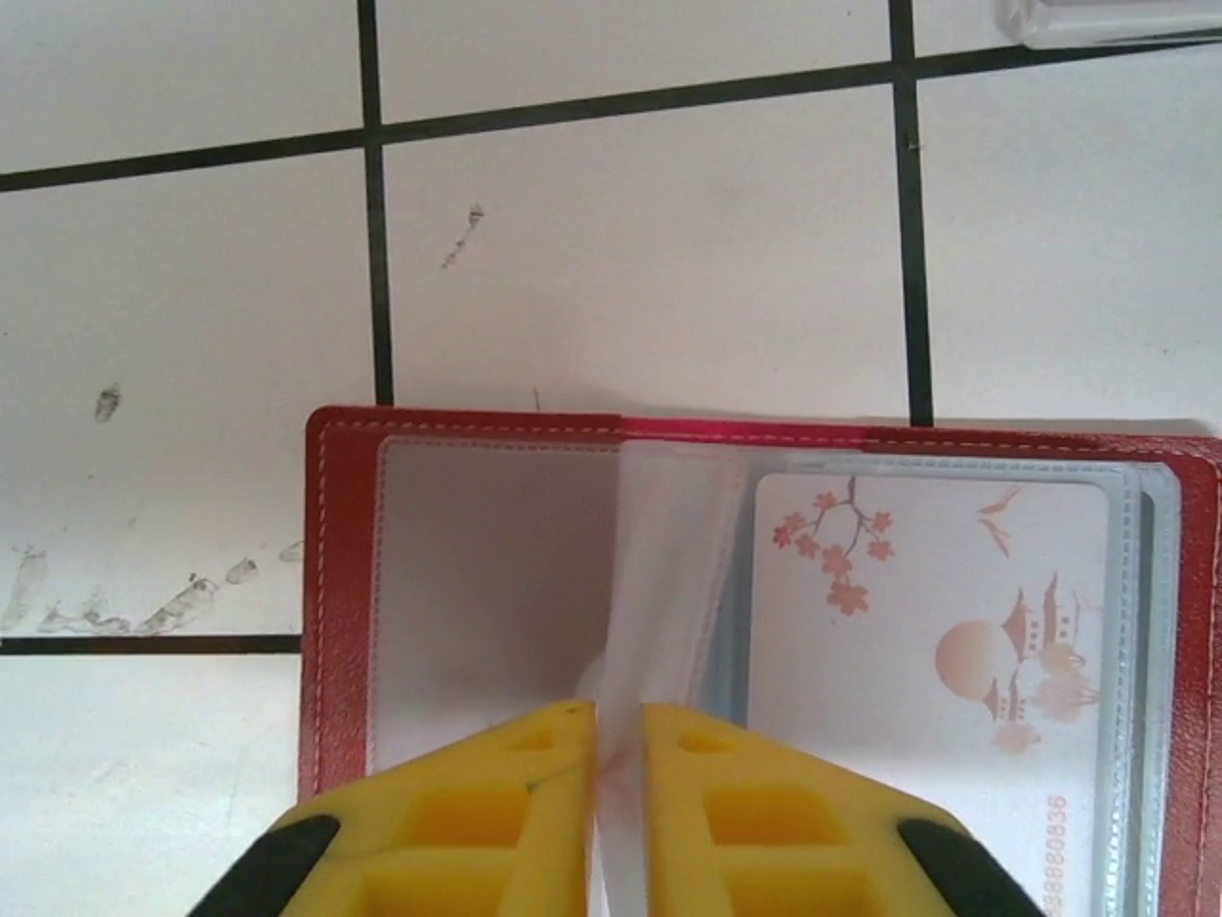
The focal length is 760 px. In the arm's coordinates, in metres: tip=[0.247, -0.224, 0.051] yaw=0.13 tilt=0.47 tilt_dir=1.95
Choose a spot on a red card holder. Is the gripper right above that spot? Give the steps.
Red card holder: at (340, 575)
Spot straight below the gripper: (639, 676)
Offset right in the image ≈ -0.058 m
Offset up in the image ≈ 0.013 m
Image right, in the arm's axes = (cos(yaw), sin(yaw)) = (cos(0.13), sin(0.13)) = (0.992, 0.130)
Image up, in the arm's axes = (-sin(yaw), cos(yaw)) = (-0.130, 0.992)
Move = offset right * image right + offset up * image up = -0.058 * (0.992, 0.130) + 0.013 * (-0.130, 0.992) = (-0.059, 0.005) m
New position = tip + move = (0.247, -0.224) + (-0.059, 0.005) = (0.188, -0.219) m
Length of the move = sqrt((-0.059)^2 + 0.005^2) = 0.059 m
Lined up (within 0.02 m)? 0.059 >= 0.02, so no
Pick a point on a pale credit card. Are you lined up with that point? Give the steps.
Pale credit card: at (936, 640)
Spot straight below the gripper: (639, 676)
Offset right in the image ≈ 0.048 m
Offset up in the image ≈ 0.004 m
Image right, in the arm's axes = (cos(yaw), sin(yaw)) = (cos(0.13), sin(0.13)) = (0.992, 0.130)
Image up, in the arm's axes = (-sin(yaw), cos(yaw)) = (-0.130, 0.992)
Move = offset right * image right + offset up * image up = 0.048 * (0.992, 0.130) + 0.004 * (-0.130, 0.992) = (0.047, 0.010) m
New position = tip + move = (0.247, -0.224) + (0.047, 0.010) = (0.294, -0.214) m
Length of the move = sqrt(0.047^2 + 0.010^2) = 0.048 m
Lined up (within 0.02 m)? 0.048 >= 0.02, so no
